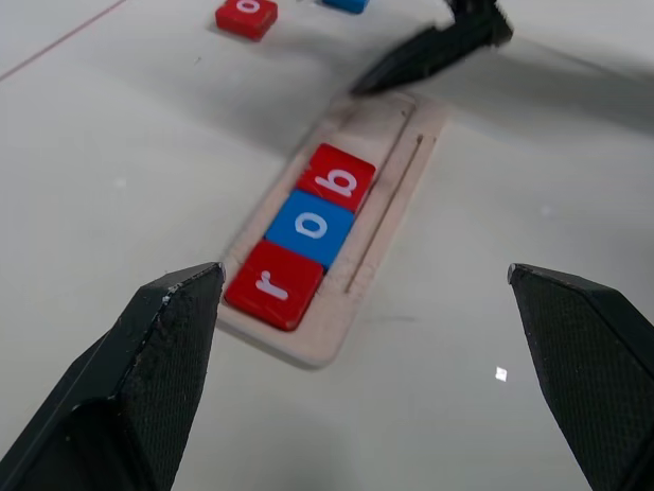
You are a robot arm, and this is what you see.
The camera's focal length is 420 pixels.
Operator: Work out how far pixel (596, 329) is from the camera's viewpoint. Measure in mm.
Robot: Roughly 69 mm.
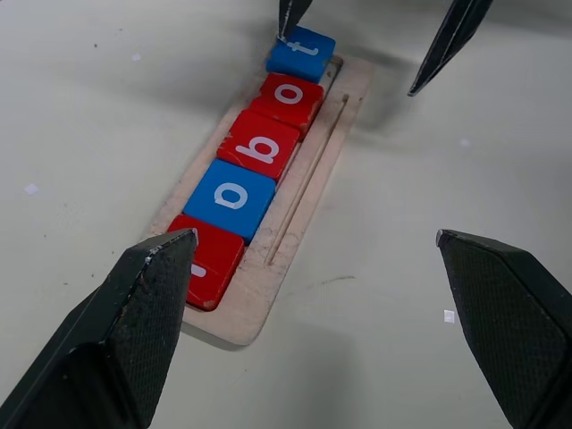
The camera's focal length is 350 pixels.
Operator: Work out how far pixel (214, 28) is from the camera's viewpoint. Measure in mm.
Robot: Roughly 212 mm.
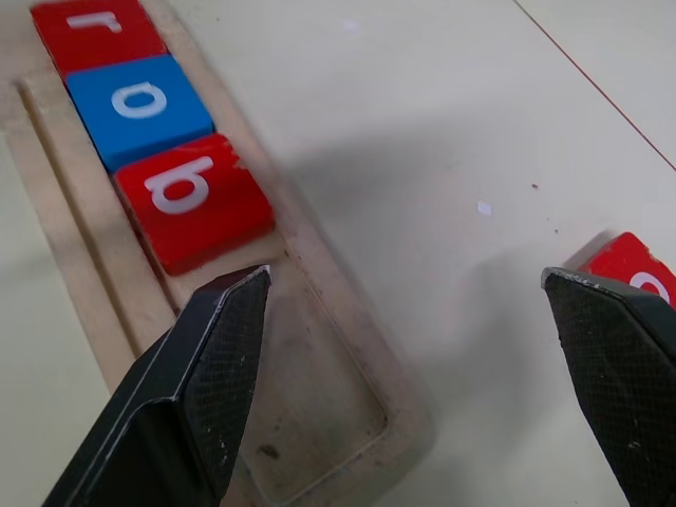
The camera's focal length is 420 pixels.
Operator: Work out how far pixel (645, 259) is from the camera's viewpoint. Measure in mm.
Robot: Roughly 128 mm.
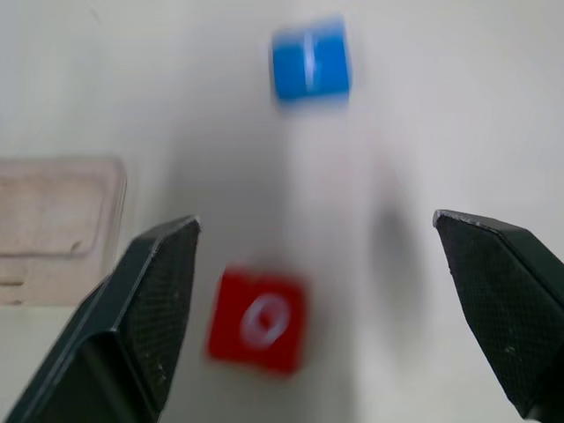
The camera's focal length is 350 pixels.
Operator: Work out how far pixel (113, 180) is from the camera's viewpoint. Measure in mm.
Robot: Roughly 148 mm.
